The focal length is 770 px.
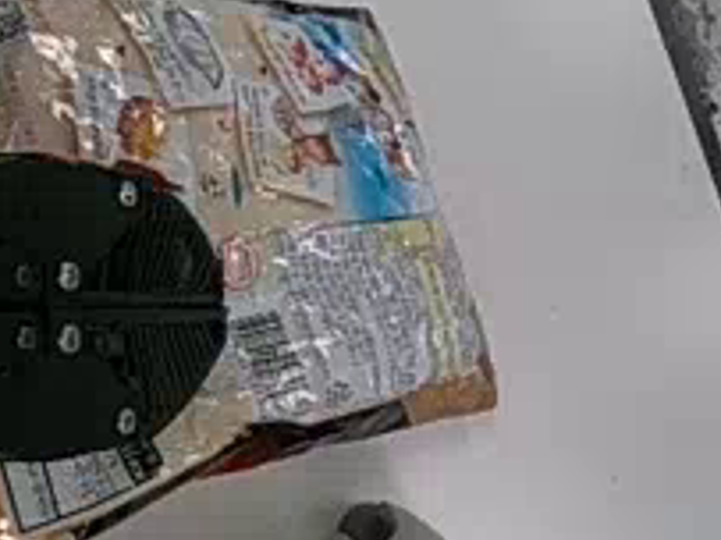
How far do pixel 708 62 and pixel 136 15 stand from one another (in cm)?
236.6

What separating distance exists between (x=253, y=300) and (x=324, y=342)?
0.086ft

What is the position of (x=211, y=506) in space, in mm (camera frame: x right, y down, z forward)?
(-46, 75, 248)

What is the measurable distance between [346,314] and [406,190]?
59 millimetres

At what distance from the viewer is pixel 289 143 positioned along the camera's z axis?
0.246 metres

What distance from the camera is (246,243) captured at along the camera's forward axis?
22.6 cm

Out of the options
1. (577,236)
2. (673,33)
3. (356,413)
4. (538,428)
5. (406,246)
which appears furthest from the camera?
(673,33)

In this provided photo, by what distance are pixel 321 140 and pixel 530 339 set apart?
15.5cm

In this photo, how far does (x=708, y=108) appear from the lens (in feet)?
7.111

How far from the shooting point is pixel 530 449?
337 mm

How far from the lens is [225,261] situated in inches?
8.59

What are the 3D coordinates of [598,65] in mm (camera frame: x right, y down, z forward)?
(142, -122, 450)

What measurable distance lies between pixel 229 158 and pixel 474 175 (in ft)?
0.521

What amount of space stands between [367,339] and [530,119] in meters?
0.201

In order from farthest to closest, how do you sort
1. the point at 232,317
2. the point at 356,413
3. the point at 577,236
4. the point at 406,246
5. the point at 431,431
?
the point at 577,236, the point at 431,431, the point at 406,246, the point at 356,413, the point at 232,317

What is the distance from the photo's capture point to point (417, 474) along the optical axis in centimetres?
29.8

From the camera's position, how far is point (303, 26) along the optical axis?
269mm

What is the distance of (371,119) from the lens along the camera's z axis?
0.904 feet

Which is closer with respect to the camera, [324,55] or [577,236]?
[324,55]

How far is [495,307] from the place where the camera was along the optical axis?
346 mm

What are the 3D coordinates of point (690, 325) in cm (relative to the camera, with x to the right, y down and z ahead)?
(19.8, 3.3, 44.1)

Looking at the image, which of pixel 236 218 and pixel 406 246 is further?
pixel 406 246

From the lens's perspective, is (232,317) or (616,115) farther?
(616,115)
